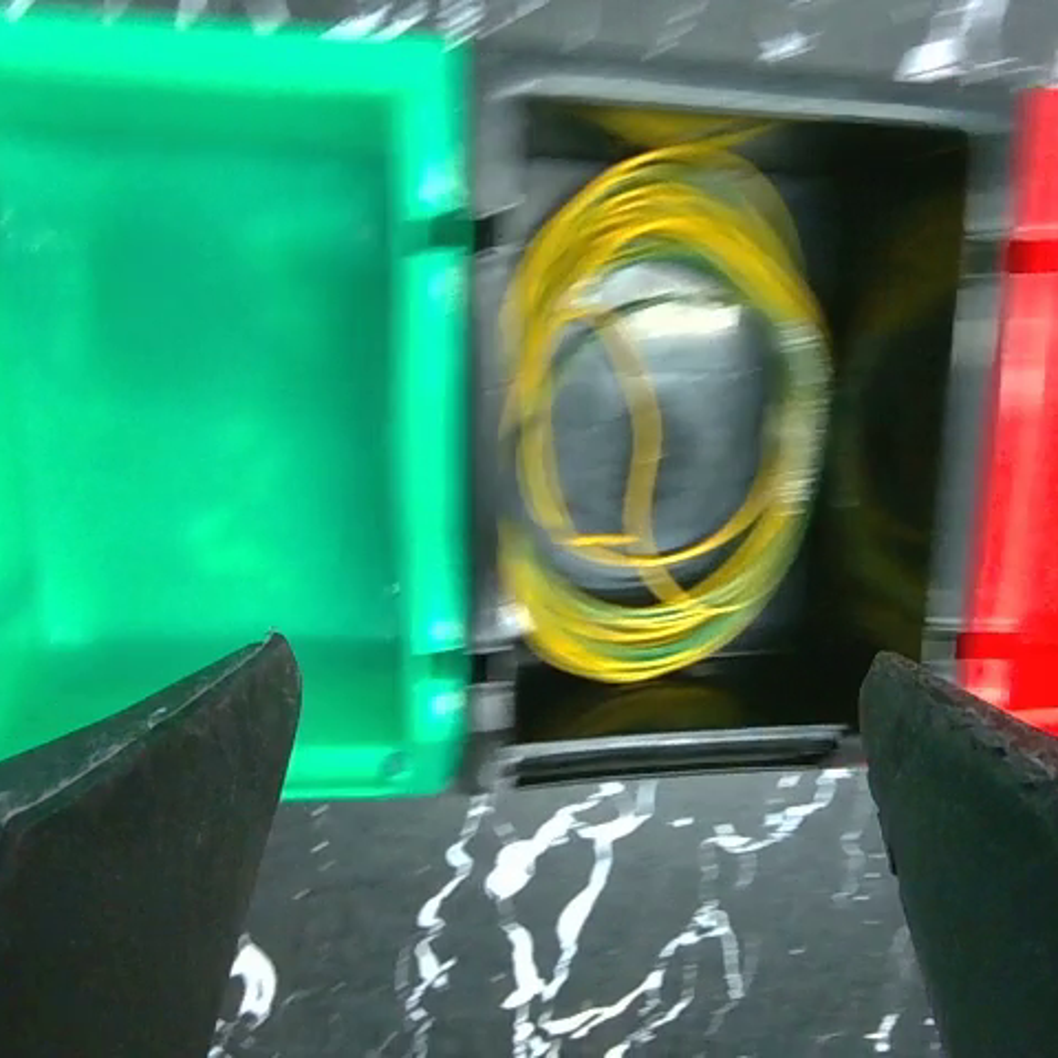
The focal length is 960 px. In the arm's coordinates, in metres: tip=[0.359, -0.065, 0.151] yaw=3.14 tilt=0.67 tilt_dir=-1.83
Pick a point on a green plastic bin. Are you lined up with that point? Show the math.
Green plastic bin: pixel (113, 241)
Going straight down, the gripper lands at: (487, 494)
Gap right in the picture ≈ -0.094 m
Gap up in the picture ≈ 0.069 m
Picture right, in the arm's axes = (cos(yaw), sin(yaw)) = (cos(3.14), sin(3.14)) = (-1.000, 0.002)
Picture up, in the arm's axes = (-sin(yaw), cos(yaw)) = (-0.002, -1.000)
Move = gap right × picture right + gap up × picture up = -0.094 × (-1.000, 0.002) + 0.069 × (-0.002, -1.000) = (0.094, -0.069) m
Target = tip + move = (0.359, -0.065) + (0.094, -0.069) = (0.453, -0.134) m
Distance to move = √(0.094² + (-0.069)²) = 0.117 m
Lined up (within 0.02 m)? 0.117 ≥ 0.02, so no
